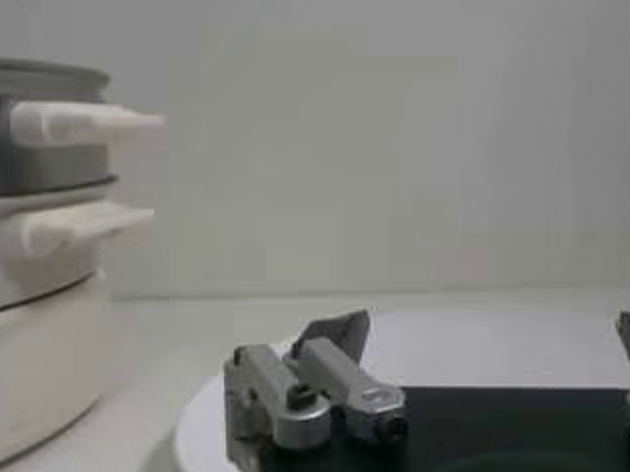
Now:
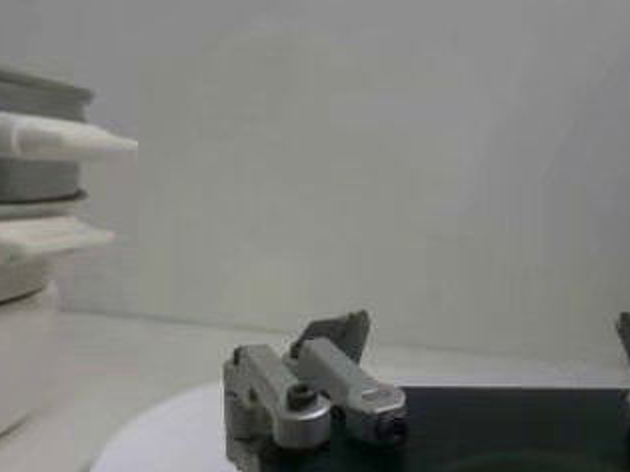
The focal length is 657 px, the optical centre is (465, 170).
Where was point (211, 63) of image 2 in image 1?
[213, 35]
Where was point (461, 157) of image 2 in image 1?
[476, 95]
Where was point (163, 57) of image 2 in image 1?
[164, 36]
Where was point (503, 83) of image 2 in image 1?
[508, 14]
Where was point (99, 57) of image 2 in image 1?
[100, 45]
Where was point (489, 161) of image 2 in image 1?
[505, 95]
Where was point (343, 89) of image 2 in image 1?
[349, 43]
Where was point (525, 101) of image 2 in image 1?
[533, 30]
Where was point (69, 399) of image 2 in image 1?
[135, 378]
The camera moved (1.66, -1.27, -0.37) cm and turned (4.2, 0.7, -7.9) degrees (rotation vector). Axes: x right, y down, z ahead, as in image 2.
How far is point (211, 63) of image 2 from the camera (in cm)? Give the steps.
Same point in image 1: (213, 35)
Lens distortion: small
Corrected for the turn = (213, 35) rotated by (-4.2, -0.7, 7.9) degrees = (225, 50)
Parallax in x = 225 − 211 = 14 px
Pixels from centre = 225 − 465 = -240 px
Depth = (focal length × move right − pixels from centre × move ahead) / parallax = (657 × 1.66 − (-240) × (-0.37)) / 14 = (1090.62 − 88.8) / 14 = 1001.82 / 14 = 71.6 cm
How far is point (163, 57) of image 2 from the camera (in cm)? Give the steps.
Same point in image 1: (164, 36)
Lens distortion: small
Corrected for the turn = (164, 36) rotated by (-4.2, -0.7, 7.9) degrees = (177, 45)
Parallax in x = 177 − 163 = 14 px
Pixels from centre = 177 − 465 = -288 px
Depth = (focal length × move right − pixels from centre × move ahead) / parallax = (657 × 1.66 − (-288) × (-0.37)) / 14 = (1090.62 − 106.56) / 14 = 984.06 / 14 = 70.3 cm
